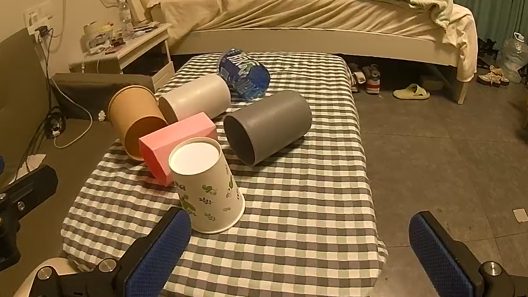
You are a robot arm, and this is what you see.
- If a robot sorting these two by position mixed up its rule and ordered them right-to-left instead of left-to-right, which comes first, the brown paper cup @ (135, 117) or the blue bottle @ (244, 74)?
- The blue bottle
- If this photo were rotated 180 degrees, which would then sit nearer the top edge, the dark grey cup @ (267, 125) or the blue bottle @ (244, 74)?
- The dark grey cup
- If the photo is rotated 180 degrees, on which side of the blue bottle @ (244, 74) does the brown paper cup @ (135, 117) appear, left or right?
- Right
